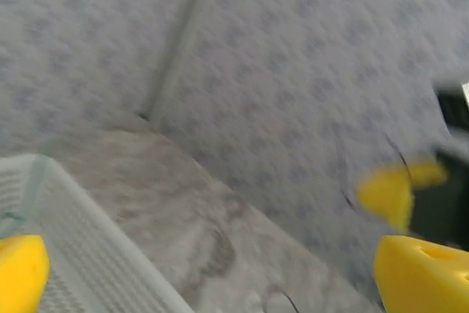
For the white basket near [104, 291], what's the left/right correction for the gripper, in cm? Tell me briefly. 13.5 centimetres to the left or so.
Please estimate how far the white basket lies ahead of the gripper tips along its pointing axis. In cm, please. Tell me briefly. The white basket: 24.6 centimetres.
